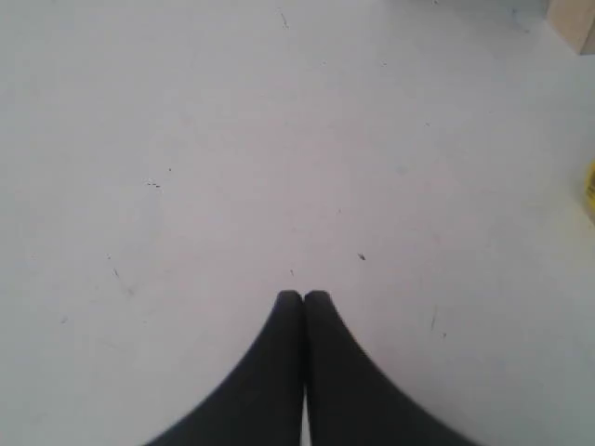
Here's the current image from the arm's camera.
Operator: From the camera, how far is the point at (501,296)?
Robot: 23.8 cm
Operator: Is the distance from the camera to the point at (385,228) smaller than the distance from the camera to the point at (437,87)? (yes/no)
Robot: yes
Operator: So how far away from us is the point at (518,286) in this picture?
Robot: 24.1 cm
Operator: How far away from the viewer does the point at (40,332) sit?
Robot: 23.9 cm
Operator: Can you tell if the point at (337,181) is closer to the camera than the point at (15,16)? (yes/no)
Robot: yes
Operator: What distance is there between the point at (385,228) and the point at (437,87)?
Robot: 15.0 cm
